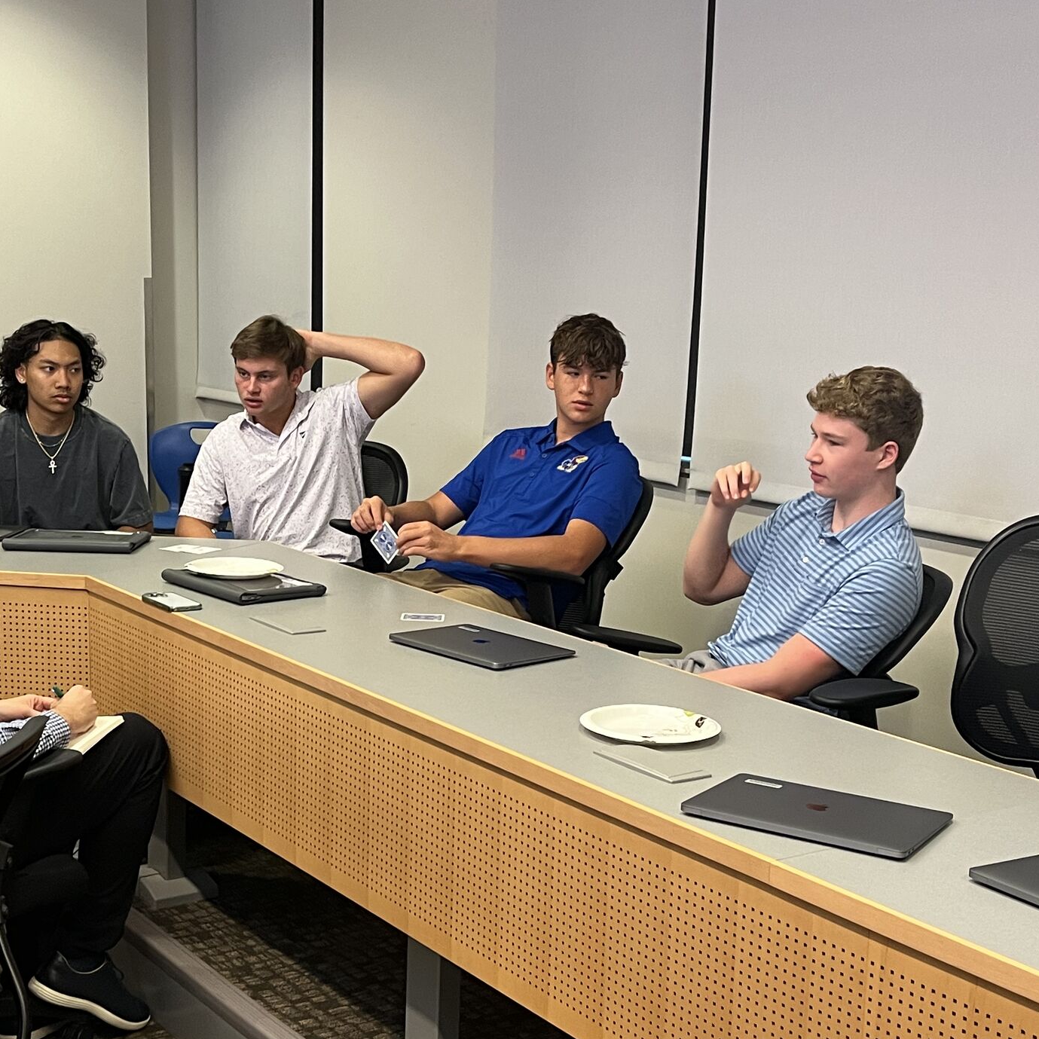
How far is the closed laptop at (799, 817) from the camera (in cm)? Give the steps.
Endpoints: (699, 792), (932, 839)
Actual size ≈ 27.2 cm
Size in the image = √((932 − 699)² + (839 − 792)²) = 238 px
Focal length ≈ 1470 px
Distance from the camera = focal length × actual size / size in the image = 1470 × 27.2 / 238 = 168.0 cm
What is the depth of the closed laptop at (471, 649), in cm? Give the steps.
Endpoints: (389, 635), (574, 655)
Actual size ≈ 31.3 cm
Size in the image = √((574 − 389)² + (655 − 635)²) = 186 px
Distance from the camera = focal length × actual size / size in the image = 1470 × 31.3 / 186 = 247.4 cm
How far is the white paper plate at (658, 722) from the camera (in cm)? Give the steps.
Endpoints: (579, 720), (720, 729)
Actual size ≈ 19.4 cm
Size in the image = √((720 − 579)² + (729 − 720)²) = 141 px
Distance from the camera = focal length × actual size / size in the image = 1470 × 19.4 / 141 = 202.3 cm
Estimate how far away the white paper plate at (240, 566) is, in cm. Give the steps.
Endpoints: (183, 567), (284, 568)
Actual size ≈ 20.7 cm
Size in the image = √((284 − 183)² + (568 − 567)²) = 101 px
Distance from the camera = focal length × actual size / size in the image = 1470 × 20.7 / 101 = 301.3 cm
